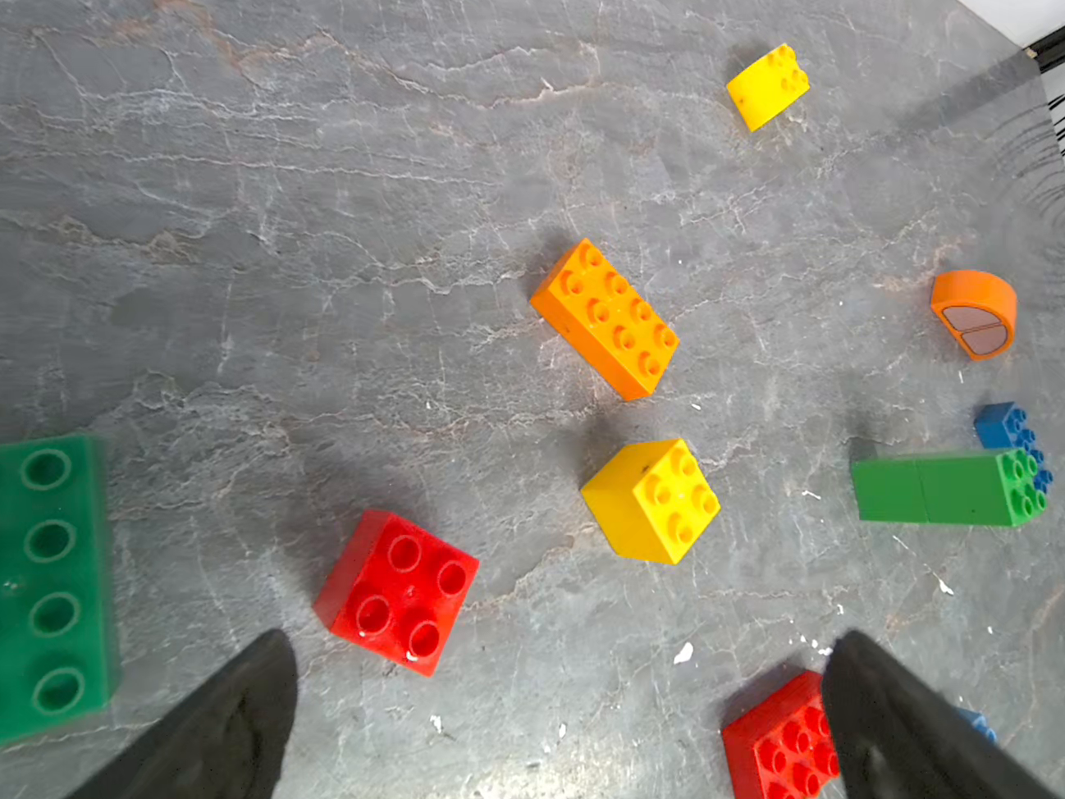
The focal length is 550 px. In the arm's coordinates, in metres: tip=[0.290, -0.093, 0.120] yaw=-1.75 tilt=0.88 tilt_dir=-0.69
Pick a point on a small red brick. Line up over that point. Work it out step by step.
Small red brick: pixel (396, 589)
Spot straight below the gripper: (435, 593)
Offset right in the picture ≈ -0.010 m
Offset up in the picture ≈ 0.001 m
Picture right, in the arm's axes = (cos(yaw), sin(yaw)) = (cos(-1.75), sin(-1.75)) = (-0.178, -0.984)
Picture up, in the arm's axes = (-sin(yaw), cos(yaw)) = (0.984, -0.178)
Move = offset right * picture right + offset up * picture up = -0.010 * (-0.178, -0.984) + 0.001 * (0.984, -0.178) = (0.003, 0.010) m
New position = tip + move = (0.290, -0.093) + (0.003, 0.010) = (0.293, -0.083) m
Distance to move = sqrt(0.003^2 + 0.010^2) = 0.010 m
Lined up before the move (within 0.02 m)? 0.010 < 0.02, so yes
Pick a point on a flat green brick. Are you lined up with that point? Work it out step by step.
Flat green brick: pixel (13, 599)
Spot straight below the gripper: (435, 593)
Offset right in the picture ≈ -0.093 m
Offset up in the picture ≈ 0.003 m
Picture right, in the arm's axes = (cos(yaw), sin(yaw)) = (cos(-1.75), sin(-1.75)) = (-0.178, -0.984)
Picture up, in the arm's axes = (-sin(yaw), cos(yaw)) = (0.984, -0.178)
Move = offset right * picture right + offset up * picture up = -0.093 * (-0.178, -0.984) + 0.003 * (0.984, -0.178) = (0.020, 0.091) m
New position = tip + move = (0.290, -0.093) + (0.020, 0.091) = (0.310, -0.002) m
Distance to move = sqrt(0.020^2 + 0.091^2) = 0.093 m
Lined up (within 0.02 m)? 0.093 >= 0.02, so no
